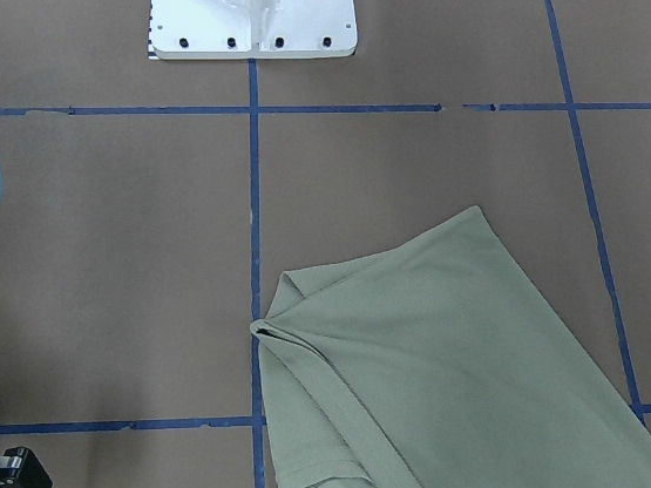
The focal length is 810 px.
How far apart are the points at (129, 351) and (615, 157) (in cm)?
63.1
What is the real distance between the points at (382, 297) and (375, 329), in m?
0.035
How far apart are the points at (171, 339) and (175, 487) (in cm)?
15.9
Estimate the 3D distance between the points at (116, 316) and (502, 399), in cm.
42.1
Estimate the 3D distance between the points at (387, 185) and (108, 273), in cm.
34.0
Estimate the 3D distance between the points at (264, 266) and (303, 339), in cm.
11.0
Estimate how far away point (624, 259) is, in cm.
93.3
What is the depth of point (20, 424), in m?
0.822
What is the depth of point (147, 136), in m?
0.975
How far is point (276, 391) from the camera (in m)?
0.839
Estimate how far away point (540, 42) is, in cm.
106.8
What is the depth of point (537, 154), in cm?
99.4
